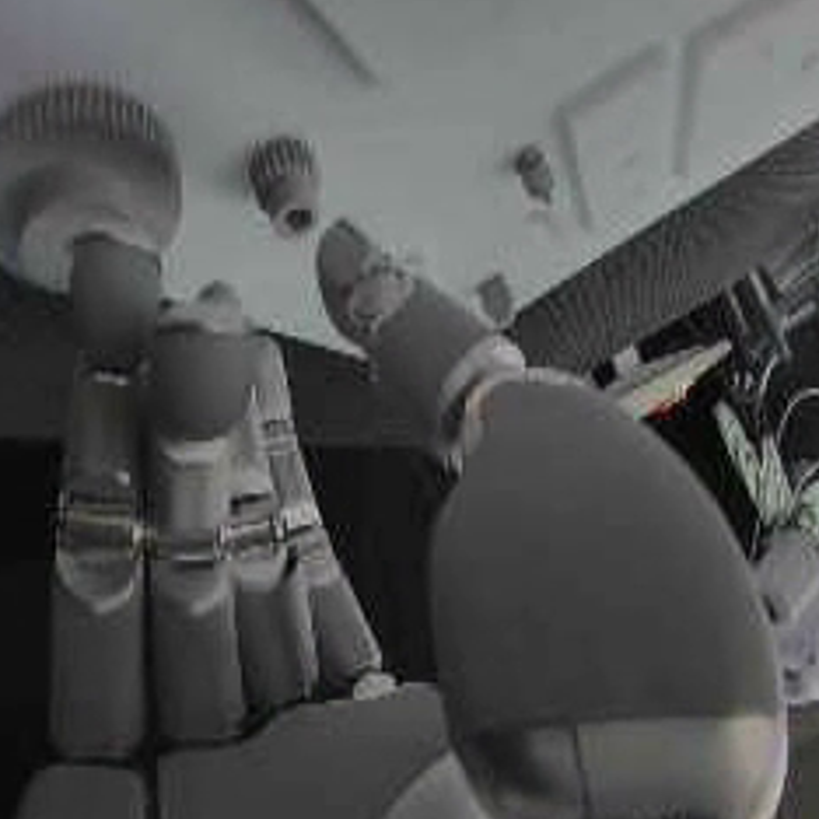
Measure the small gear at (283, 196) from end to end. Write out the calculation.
True span ≈ 2.7 cm
Edge pixels: (283, 134), (283, 236)
Span in pixels = 236 - 134 = 102 px
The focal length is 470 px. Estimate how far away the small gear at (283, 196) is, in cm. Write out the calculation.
Distance from the camera = focal length × true span / span in pixels = 470 × 2.7 / 102 = 12.4 cm
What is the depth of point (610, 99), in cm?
15.9
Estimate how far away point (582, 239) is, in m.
0.28
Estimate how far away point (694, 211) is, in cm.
31.6
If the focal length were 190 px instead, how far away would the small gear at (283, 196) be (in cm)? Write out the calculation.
Distance from the camera = focal length × true span / span in pixels = 190 × 2.7 / 102 = 5.0 cm
